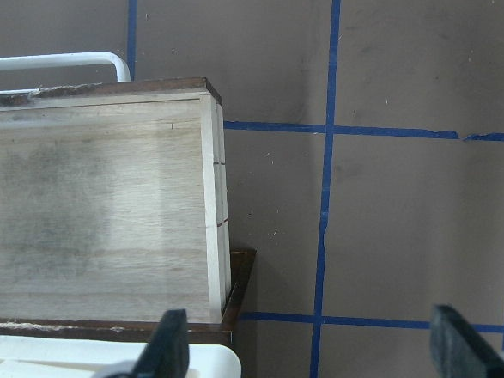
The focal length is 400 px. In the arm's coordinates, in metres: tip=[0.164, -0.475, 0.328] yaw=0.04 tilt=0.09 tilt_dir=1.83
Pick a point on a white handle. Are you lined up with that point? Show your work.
White handle: pixel (90, 57)
Where the gripper would land: (294, 215)
Offset right in the image ≈ -0.174 m
Offset up in the image ≈ 0.157 m
Image right, in the arm's axes = (cos(yaw), sin(yaw)) = (cos(0.04), sin(0.04)) = (0.999, 0.040)
Image up, in the arm's axes = (-sin(yaw), cos(yaw)) = (-0.040, 0.999)
Move = offset right · image right + offset up · image up = -0.174 · (0.999, 0.040) + 0.157 · (-0.040, 0.999) = (-0.180, 0.150) m
Target = tip + move = (0.164, -0.475) + (-0.180, 0.150) = (-0.016, -0.325) m
Length of the move = √((-0.180)² + 0.150²) = 0.234 m
Lined up (within 0.02 m)? 0.234 ≥ 0.02, so no
